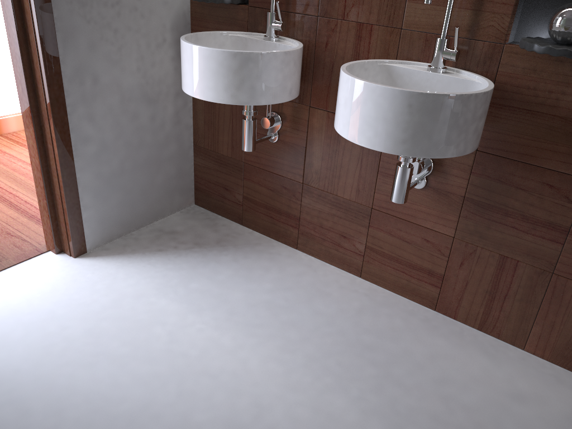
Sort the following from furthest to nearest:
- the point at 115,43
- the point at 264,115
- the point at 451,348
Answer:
the point at 264,115
the point at 115,43
the point at 451,348

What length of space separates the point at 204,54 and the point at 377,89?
0.60 metres

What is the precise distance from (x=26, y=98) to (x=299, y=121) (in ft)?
3.19

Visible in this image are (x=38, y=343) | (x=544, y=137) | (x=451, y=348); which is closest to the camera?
(x=544, y=137)

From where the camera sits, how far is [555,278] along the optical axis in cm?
154

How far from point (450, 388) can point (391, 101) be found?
35.2 inches

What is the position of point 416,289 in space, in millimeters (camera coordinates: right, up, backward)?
(491, -279, -1856)

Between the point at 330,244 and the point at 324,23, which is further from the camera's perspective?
the point at 330,244

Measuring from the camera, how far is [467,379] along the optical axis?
5.09 feet

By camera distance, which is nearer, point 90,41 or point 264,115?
point 90,41

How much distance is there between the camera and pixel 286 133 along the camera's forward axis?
6.46 ft

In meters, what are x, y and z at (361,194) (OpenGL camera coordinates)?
(0.28, 0.07, -1.86)

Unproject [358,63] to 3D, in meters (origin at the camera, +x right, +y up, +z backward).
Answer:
(0.22, 0.45, -1.48)

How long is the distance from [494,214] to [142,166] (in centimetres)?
141

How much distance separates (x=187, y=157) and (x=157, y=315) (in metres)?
0.87

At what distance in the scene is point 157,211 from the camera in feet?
7.48

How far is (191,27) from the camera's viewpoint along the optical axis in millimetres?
2084

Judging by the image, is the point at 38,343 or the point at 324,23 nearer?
the point at 38,343

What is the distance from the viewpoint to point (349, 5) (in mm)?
1634

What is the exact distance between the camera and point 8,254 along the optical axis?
6.48 feet

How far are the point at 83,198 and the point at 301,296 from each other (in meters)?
0.93

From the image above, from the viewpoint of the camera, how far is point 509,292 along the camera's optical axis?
1643mm

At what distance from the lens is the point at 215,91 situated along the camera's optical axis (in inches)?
61.8
